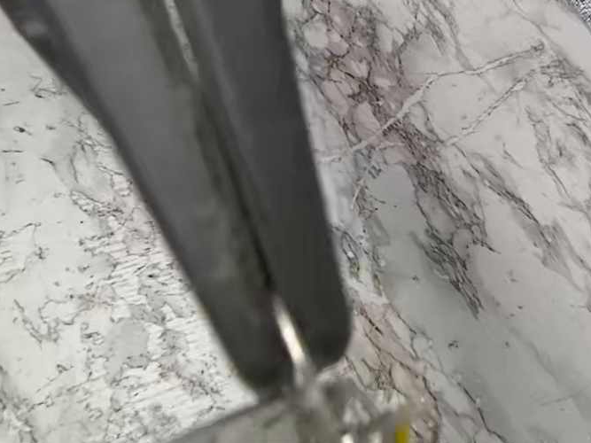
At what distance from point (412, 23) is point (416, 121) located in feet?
0.378

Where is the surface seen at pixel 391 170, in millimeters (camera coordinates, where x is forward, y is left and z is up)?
(456, -76, 38)

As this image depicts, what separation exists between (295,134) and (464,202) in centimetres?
42.8

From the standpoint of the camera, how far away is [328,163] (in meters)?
0.446

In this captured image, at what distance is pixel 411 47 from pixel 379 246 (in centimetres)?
20.5

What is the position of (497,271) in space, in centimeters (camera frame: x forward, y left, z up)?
(43.5, -15.3, -3.4)

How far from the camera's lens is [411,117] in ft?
1.602

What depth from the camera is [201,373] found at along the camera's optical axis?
0.359 m

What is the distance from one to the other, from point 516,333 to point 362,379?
121 millimetres

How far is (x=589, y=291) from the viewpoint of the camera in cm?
44.5

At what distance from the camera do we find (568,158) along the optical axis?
20.09 inches

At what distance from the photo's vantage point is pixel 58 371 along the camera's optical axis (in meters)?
0.346

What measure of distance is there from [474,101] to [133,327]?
0.331m

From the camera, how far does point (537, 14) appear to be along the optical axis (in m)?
0.605

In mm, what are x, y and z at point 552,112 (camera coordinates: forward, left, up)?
(532, -248, 98)

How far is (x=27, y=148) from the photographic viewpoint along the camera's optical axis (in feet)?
1.314

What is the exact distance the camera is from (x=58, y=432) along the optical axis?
333mm
